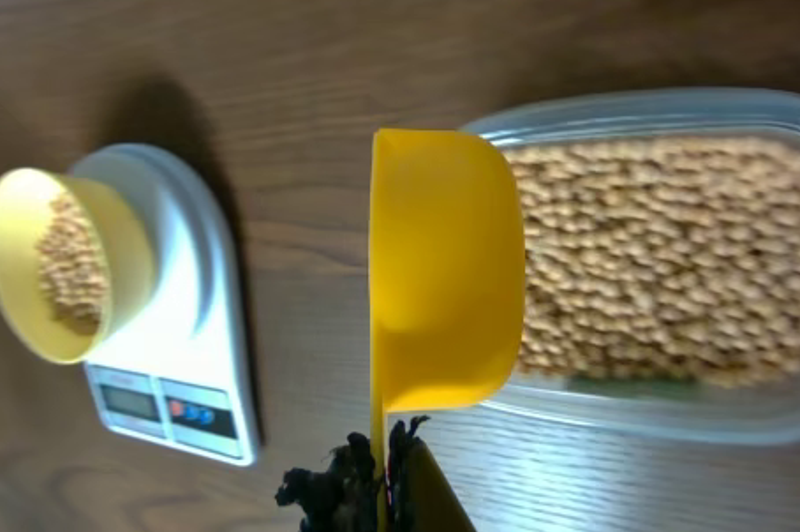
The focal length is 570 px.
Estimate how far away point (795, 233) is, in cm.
19.7
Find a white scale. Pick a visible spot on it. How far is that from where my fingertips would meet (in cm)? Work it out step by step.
Where the fingertips would meet: at (363, 490), depth ≈ 9.5 cm
White scale: at (168, 369), depth ≈ 39.9 cm
Ahead = object depth − fingertip depth = 39.9 − 9.5 = 30.4 cm
Right of the fingertips ≈ -13.7 cm
Down from the fingertips ≈ 2.7 cm
Straight-line distance = √(ahead² + right² + down²) = √(30.4² + (-13.7)² + 2.7²) = 33.5 cm
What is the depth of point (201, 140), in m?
0.366
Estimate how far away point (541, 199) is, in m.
0.229
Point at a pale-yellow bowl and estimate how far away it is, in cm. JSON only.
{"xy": [23, 192], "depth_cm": 35.1}
